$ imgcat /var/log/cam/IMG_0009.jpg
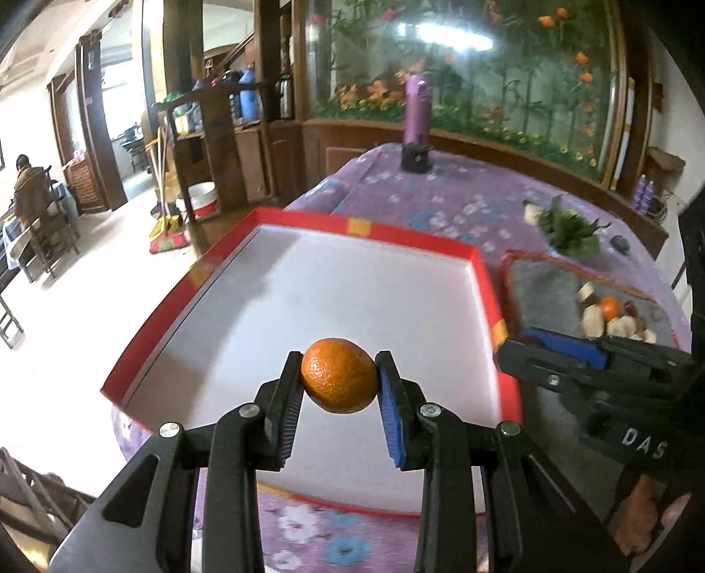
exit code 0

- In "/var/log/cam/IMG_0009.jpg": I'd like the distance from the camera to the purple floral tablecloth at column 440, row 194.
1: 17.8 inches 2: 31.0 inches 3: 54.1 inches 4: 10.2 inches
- 1: 17.8 inches
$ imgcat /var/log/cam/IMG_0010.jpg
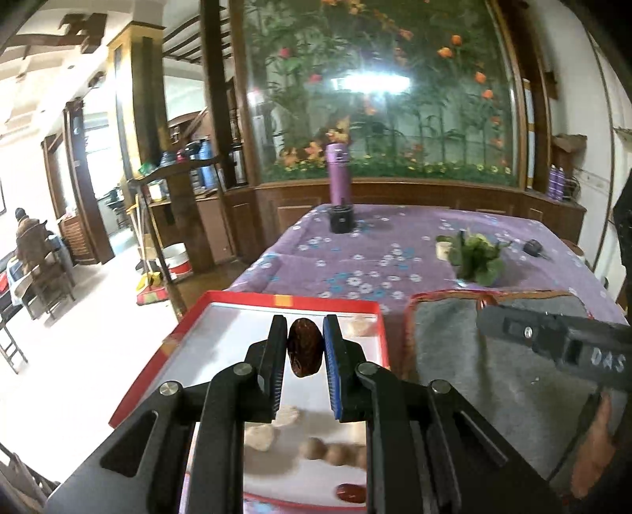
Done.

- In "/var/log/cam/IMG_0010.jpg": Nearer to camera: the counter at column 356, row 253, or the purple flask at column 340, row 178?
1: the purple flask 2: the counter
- 2: the counter
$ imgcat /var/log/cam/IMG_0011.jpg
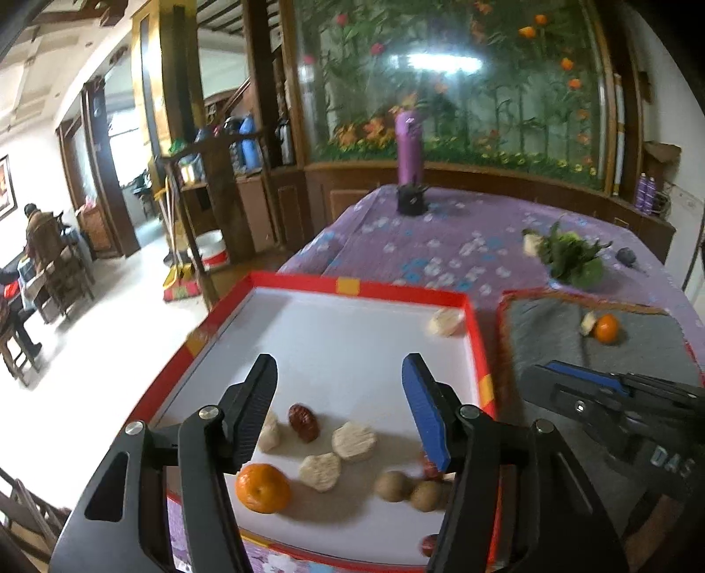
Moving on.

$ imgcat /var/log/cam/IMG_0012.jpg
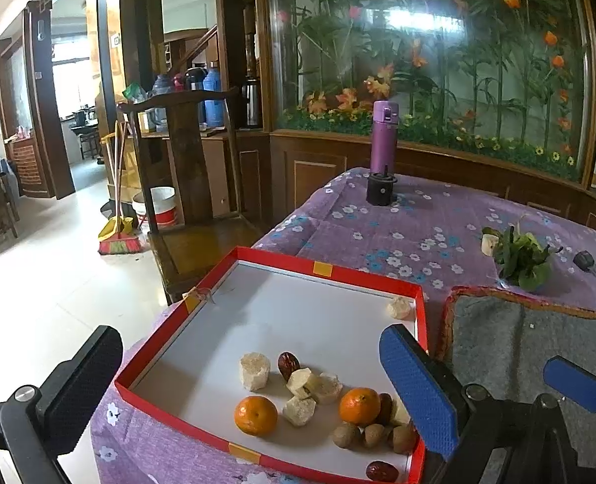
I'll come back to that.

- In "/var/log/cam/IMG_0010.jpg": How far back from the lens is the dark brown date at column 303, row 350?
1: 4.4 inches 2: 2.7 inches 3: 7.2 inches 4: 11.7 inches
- 1: 4.4 inches
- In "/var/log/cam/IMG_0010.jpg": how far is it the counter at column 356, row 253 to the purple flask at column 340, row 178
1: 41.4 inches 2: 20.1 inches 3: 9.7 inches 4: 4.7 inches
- 3: 9.7 inches
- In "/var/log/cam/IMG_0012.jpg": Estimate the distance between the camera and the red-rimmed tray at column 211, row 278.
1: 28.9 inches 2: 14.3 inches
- 2: 14.3 inches
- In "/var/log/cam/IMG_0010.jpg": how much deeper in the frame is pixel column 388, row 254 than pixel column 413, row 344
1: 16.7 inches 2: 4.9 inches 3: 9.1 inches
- 3: 9.1 inches
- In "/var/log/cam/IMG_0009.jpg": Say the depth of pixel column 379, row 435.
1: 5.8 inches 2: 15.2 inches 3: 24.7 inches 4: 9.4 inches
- 1: 5.8 inches
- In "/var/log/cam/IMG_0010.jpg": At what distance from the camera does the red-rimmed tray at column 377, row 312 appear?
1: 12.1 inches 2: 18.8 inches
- 1: 12.1 inches
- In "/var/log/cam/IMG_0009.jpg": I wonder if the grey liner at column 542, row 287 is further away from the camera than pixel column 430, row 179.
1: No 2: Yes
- 1: No
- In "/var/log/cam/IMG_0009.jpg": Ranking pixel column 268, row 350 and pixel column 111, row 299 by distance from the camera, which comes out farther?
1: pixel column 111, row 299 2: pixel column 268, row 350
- 1: pixel column 111, row 299
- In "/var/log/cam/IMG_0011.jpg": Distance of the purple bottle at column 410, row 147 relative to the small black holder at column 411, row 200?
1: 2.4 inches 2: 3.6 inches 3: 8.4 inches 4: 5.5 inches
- 4: 5.5 inches
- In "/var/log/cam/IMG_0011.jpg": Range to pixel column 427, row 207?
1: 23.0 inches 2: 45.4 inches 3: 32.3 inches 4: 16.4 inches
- 1: 23.0 inches
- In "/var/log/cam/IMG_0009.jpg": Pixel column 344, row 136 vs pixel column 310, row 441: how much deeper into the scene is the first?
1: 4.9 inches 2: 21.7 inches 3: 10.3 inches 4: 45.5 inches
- 4: 45.5 inches
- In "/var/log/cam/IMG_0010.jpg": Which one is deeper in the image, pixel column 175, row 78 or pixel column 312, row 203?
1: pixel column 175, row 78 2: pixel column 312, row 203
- 1: pixel column 175, row 78
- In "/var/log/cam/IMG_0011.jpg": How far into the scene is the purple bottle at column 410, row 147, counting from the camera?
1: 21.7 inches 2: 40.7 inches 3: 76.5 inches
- 1: 21.7 inches
